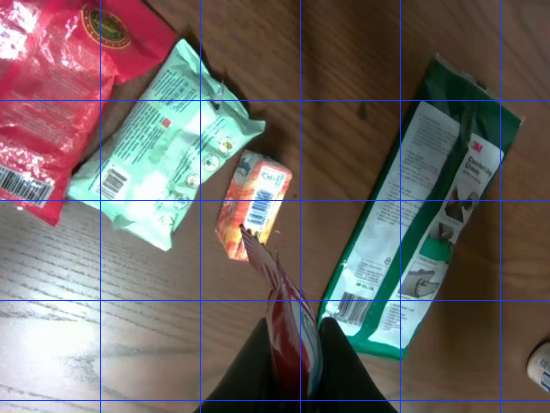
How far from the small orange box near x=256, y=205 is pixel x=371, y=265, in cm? 16.3cm
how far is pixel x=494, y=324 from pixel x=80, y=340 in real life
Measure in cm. 48.5cm
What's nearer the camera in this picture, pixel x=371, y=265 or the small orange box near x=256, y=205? the small orange box near x=256, y=205
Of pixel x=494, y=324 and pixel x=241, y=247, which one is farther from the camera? pixel x=494, y=324
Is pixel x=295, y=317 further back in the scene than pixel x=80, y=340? no
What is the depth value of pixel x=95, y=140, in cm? 26.5cm
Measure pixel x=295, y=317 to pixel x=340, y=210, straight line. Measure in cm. 27.5cm
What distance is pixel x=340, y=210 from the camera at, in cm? 35.0cm
